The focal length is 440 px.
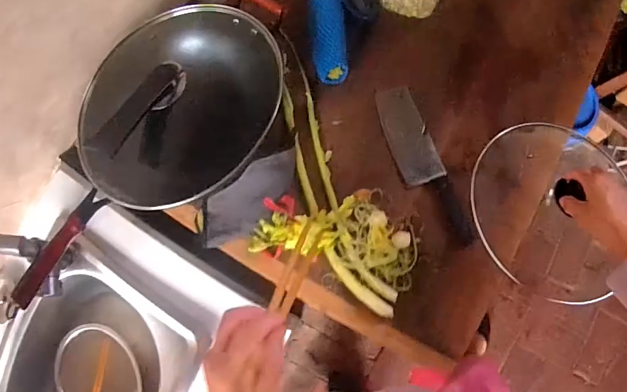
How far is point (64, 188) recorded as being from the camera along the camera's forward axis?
2.185 feet

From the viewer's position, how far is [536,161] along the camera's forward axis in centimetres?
64.5

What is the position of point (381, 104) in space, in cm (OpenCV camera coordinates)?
(10.5, -14.9, 69.2)

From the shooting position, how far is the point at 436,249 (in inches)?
24.54

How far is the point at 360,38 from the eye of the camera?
2.406ft

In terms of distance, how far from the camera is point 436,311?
1.953 feet

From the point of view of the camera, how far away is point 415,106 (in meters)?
0.69

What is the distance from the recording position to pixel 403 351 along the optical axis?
22.97 inches

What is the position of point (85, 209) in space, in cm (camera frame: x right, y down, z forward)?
(-33.2, 0.9, 56.5)

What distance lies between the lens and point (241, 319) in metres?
0.31

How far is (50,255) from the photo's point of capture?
0.54 m

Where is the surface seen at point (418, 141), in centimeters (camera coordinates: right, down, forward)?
(16.1, -8.6, 66.2)
